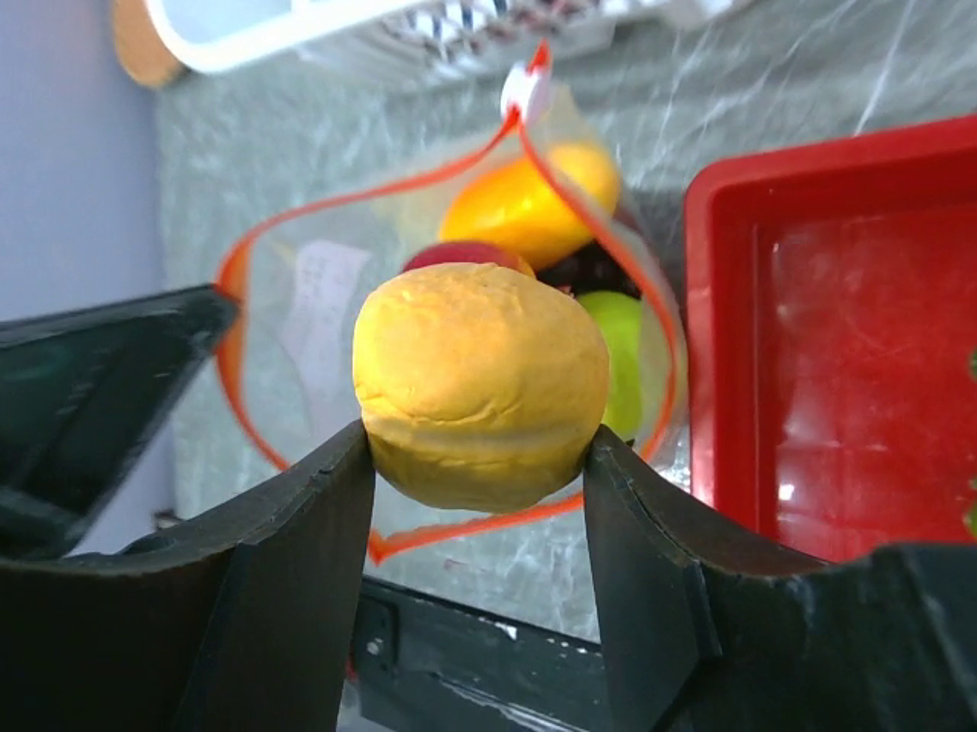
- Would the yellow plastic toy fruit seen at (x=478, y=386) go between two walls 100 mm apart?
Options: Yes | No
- Yes
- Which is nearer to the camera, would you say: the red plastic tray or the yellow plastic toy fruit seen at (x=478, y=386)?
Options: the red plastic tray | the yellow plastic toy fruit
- the yellow plastic toy fruit
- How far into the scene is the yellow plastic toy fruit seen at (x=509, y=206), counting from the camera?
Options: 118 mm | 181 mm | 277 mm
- 277 mm
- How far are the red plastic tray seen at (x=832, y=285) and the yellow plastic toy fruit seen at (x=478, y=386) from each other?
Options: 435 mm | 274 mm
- 274 mm
